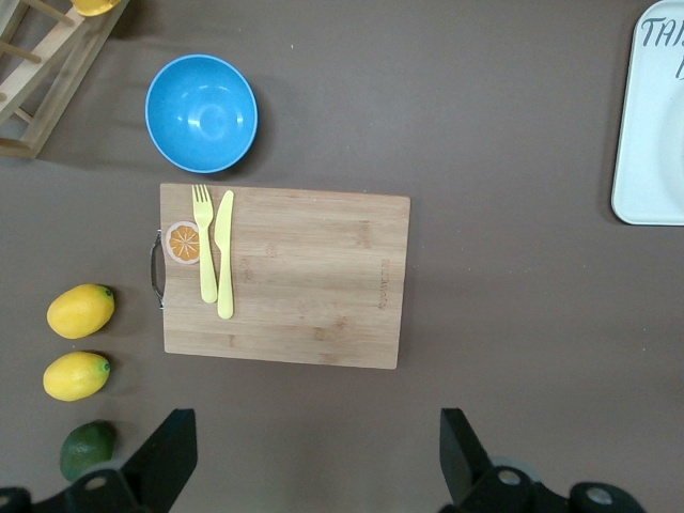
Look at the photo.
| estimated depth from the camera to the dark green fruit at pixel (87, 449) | 56 centimeters |
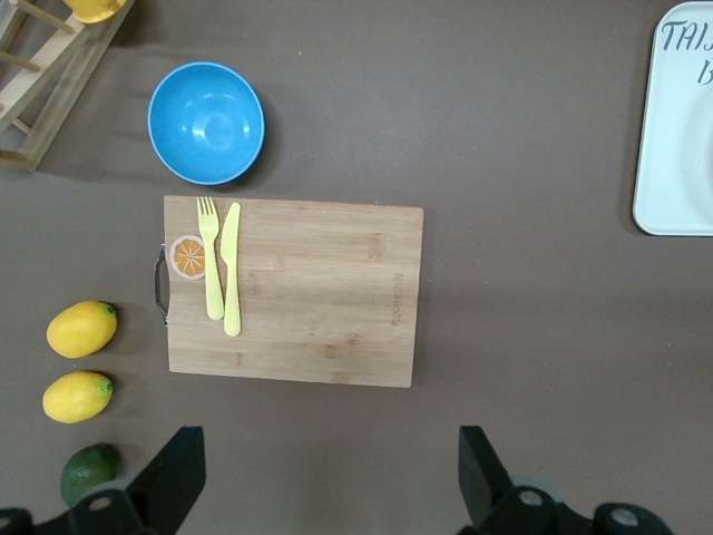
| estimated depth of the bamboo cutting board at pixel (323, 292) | 55 centimeters |
